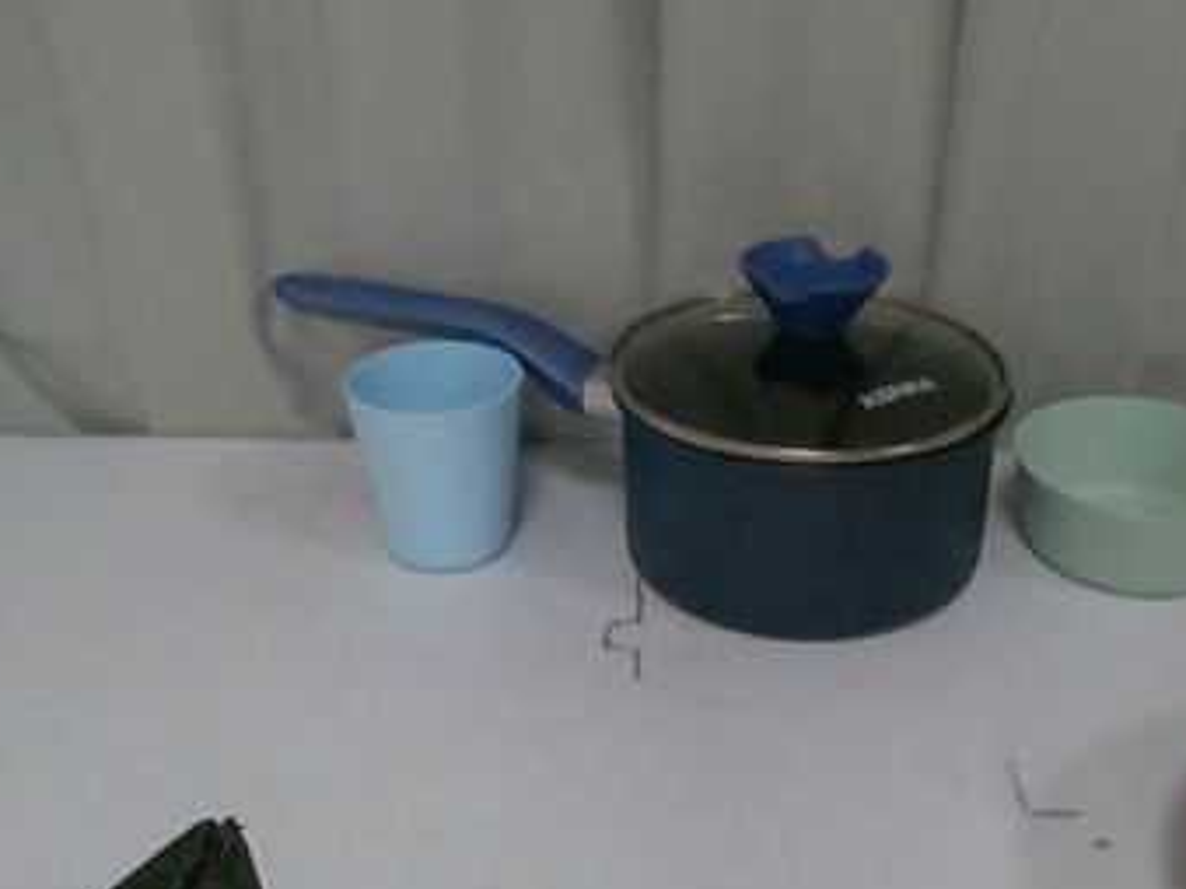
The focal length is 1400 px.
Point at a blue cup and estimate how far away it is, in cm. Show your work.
Location: (432, 400)
Edges: (433, 341), (433, 568)
Size in the image = 568 - 341 = 227 px
Real size ~ 10.3 cm
Depth = focal length * real size / size in the image = 1400 * 10.3 / 227 = 63.5 cm
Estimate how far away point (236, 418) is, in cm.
70.9
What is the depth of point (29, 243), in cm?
64.8
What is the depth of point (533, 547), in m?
0.646
